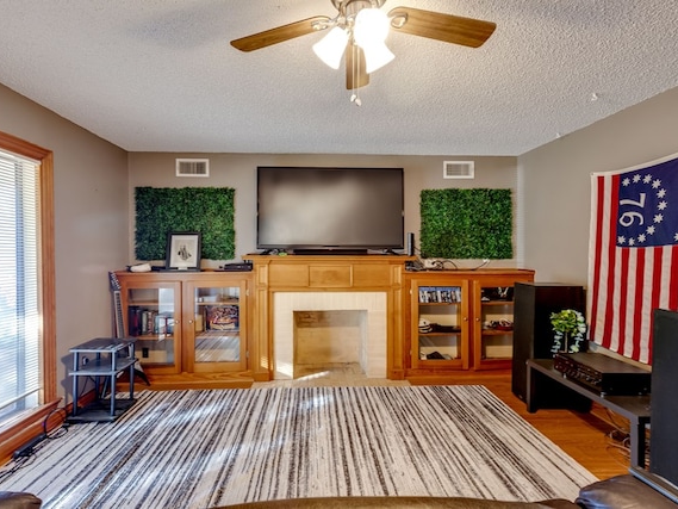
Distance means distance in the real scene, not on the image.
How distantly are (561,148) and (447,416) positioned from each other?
2874mm

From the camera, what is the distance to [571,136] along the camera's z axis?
3470 mm

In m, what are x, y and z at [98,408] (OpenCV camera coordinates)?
(-2.11, 1.35, 2.95)

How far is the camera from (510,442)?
260 centimetres

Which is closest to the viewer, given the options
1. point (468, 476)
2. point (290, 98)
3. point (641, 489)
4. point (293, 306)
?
point (641, 489)

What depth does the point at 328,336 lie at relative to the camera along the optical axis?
4326 mm

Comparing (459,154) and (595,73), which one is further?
(459,154)

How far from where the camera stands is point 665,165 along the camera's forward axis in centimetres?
257

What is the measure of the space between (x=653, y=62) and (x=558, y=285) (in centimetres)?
181

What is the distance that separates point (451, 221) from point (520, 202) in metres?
0.89

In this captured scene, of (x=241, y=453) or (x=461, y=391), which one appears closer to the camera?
(x=241, y=453)

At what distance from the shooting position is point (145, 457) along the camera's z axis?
7.67 feet

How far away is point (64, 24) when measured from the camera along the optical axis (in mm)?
1698

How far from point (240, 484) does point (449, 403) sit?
201 cm

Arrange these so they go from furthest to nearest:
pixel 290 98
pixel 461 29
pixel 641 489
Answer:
pixel 290 98 → pixel 461 29 → pixel 641 489

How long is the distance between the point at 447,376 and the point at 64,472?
3435mm

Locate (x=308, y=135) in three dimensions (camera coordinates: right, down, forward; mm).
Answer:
(-312, -1185, 3421)

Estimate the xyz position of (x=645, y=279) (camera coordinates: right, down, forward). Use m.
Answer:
(2.33, 0.19, 2.71)

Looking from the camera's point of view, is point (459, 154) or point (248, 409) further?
point (459, 154)

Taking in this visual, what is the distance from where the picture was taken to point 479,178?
4.28 metres

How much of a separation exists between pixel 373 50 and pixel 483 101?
1620 millimetres

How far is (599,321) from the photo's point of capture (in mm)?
3105

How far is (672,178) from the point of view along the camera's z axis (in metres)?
2.53
